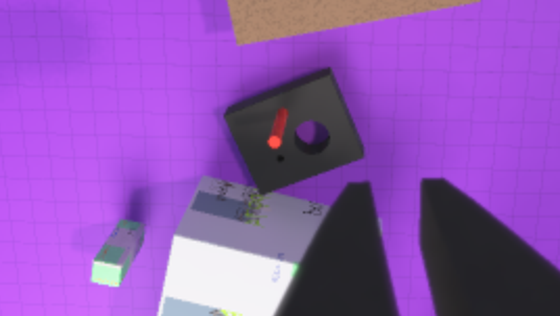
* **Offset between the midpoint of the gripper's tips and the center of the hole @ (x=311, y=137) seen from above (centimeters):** 11.6
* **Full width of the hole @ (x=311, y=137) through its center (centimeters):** 2.6
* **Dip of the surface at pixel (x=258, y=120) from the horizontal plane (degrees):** 0
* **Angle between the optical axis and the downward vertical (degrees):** 22
